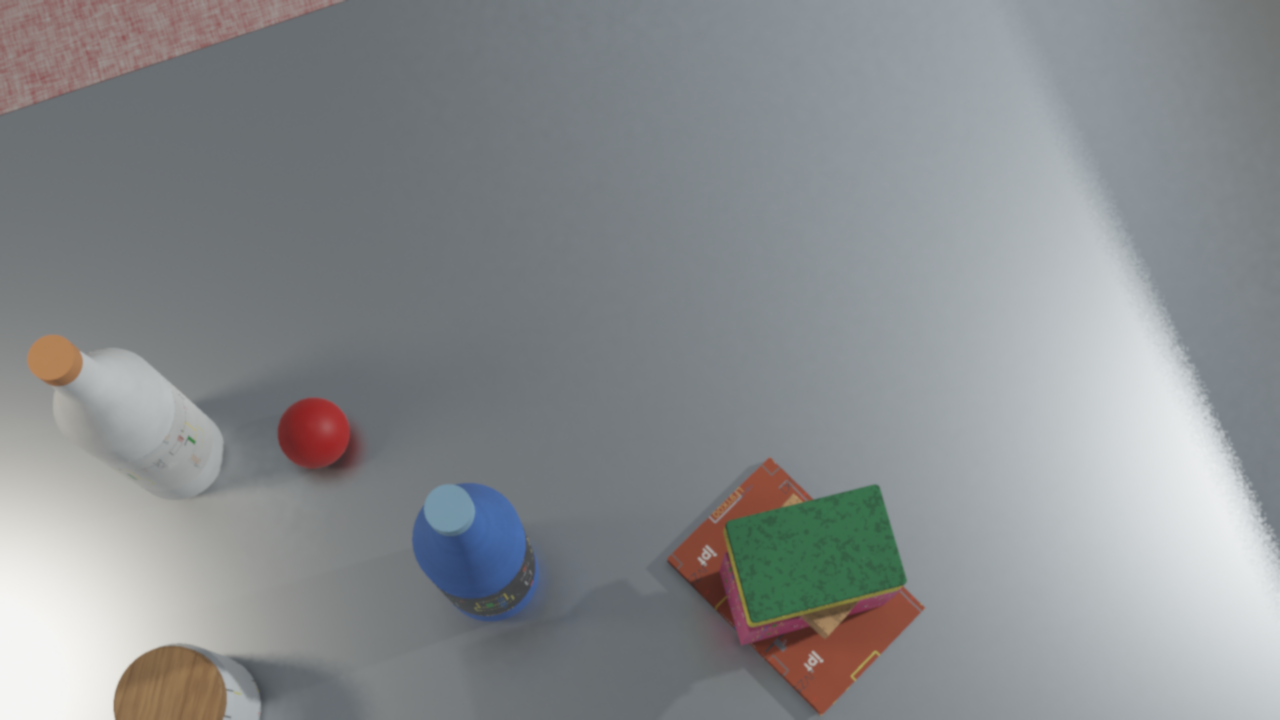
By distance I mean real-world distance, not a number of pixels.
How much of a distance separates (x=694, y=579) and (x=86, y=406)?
47.8cm

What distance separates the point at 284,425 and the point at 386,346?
0.380 ft

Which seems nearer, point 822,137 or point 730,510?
point 730,510

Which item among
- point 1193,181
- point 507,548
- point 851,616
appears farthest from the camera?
point 1193,181

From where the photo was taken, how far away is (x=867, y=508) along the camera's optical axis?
46.19 inches

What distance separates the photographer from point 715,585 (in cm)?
131.4

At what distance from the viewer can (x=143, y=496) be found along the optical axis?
135.0 centimetres

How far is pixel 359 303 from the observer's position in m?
1.392

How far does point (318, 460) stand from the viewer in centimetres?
131.7

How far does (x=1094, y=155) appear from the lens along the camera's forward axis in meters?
1.424

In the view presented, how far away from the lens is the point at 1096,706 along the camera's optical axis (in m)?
1.305

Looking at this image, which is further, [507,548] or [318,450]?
[318,450]

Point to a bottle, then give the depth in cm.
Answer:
(129, 417), 115.5 cm

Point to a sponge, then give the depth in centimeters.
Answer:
[814,555], 116.5 centimeters

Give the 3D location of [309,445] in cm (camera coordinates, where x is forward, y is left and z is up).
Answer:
(130.7, 25.8, -6.7)

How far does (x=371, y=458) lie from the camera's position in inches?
53.45

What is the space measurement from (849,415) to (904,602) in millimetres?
159

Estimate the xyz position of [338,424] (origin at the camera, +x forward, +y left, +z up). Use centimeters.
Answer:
(131.9, 23.8, -5.1)

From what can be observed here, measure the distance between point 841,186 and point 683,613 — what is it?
1.264 feet
